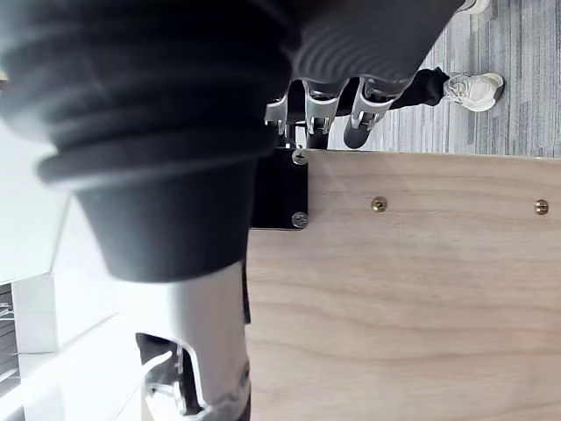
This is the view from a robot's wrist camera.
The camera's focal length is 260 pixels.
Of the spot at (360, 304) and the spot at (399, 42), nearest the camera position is the spot at (399, 42).
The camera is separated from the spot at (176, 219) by 55 mm.
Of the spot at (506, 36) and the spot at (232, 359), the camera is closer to the spot at (232, 359).
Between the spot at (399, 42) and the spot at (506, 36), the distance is 1165 mm.
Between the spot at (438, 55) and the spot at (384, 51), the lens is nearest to the spot at (384, 51).
